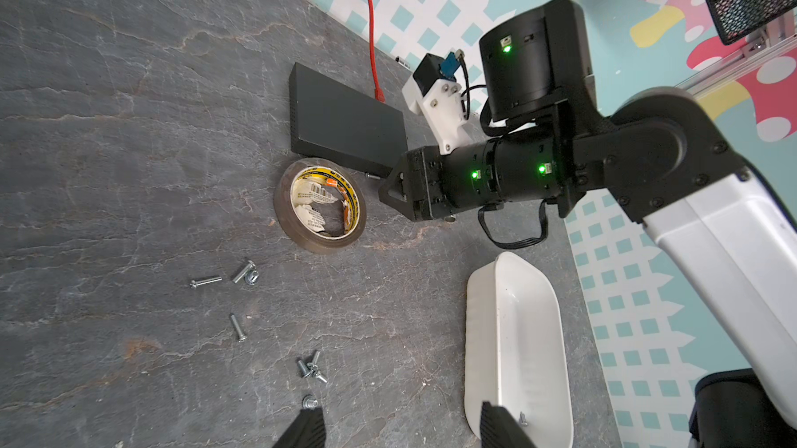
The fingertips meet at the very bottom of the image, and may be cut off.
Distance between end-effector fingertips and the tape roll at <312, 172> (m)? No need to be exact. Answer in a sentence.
The tape roll at <312, 172> is located 0.29 m from the end effector's fingertips.
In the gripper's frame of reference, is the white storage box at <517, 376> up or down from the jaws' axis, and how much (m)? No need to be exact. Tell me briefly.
Move 0.27 m down.
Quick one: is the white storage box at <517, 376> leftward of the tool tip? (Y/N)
N
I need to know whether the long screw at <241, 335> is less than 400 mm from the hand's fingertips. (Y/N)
Y
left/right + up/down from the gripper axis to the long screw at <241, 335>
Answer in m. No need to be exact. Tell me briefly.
Move 0.13 m left and 0.08 m down.
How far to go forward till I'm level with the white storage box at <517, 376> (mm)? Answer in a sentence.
In the pointing direction, the distance still to close between the jaws and the white storage box at <517, 376> is 270 mm.
